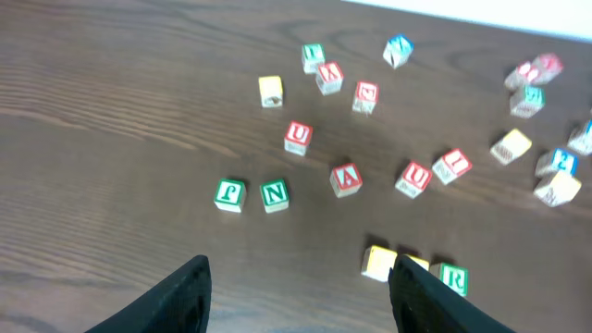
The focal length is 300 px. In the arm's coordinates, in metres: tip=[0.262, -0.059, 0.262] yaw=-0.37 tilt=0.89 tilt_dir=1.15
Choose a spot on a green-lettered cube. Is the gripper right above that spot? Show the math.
Green-lettered cube: at (231, 193)
Going straight down, the gripper lands at: (280, 296)
Error right in the picture: about -0.062 m
Error up in the picture: about 0.110 m
Picture right, in the arm's axes = (cos(yaw), sin(yaw)) = (cos(-0.37), sin(-0.37)) = (0.932, -0.362)
Picture up, in the arm's axes = (-sin(yaw), cos(yaw)) = (0.362, 0.932)
Move = error right * picture right + error up * picture up = -0.062 * (0.932, -0.362) + 0.110 * (0.362, 0.932) = (-0.018, 0.125) m
Goal = tip + move = (0.262, -0.059) + (-0.018, 0.125) = (0.244, 0.066) m
Length of the move = sqrt((-0.018)^2 + 0.125^2) = 0.126 m
Lined up (within 0.02 m)? 0.126 >= 0.02, so no
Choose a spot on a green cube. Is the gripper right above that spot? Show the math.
Green cube: at (453, 274)
Going straight down, the gripper lands at: (280, 296)
Error right in the picture: about 0.190 m
Error up in the picture: about 0.023 m
Picture right, in the arm's axes = (cos(yaw), sin(yaw)) = (cos(-0.37), sin(-0.37)) = (0.932, -0.362)
Picture up, in the arm's axes = (-sin(yaw), cos(yaw)) = (0.362, 0.932)
Move = error right * picture right + error up * picture up = 0.190 * (0.932, -0.362) + 0.023 * (0.362, 0.932) = (0.185, -0.047) m
Goal = tip + move = (0.262, -0.059) + (0.185, -0.047) = (0.447, -0.106) m
Length of the move = sqrt(0.185^2 + (-0.047)^2) = 0.191 m
Lined up (within 0.02 m)? 0.191 >= 0.02, so no
